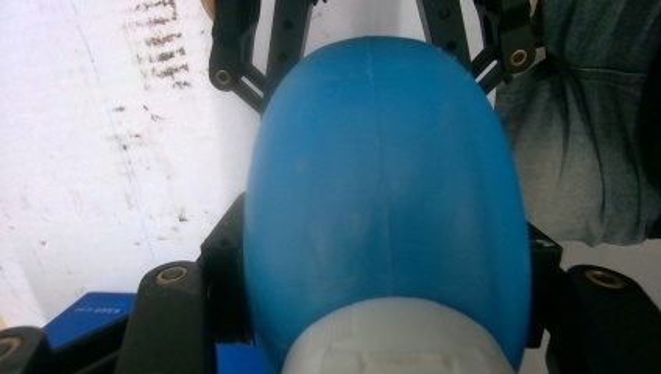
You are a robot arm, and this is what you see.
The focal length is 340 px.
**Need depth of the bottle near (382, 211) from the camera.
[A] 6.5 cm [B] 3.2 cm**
A

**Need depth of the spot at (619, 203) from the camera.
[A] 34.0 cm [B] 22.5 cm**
A

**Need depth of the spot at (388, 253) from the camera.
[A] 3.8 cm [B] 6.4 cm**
B

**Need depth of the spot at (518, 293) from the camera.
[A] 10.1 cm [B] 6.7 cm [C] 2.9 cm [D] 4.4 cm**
B

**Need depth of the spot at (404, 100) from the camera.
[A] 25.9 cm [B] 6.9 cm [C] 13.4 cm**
B

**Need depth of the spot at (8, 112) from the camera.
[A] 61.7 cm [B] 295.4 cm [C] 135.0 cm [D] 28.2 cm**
D

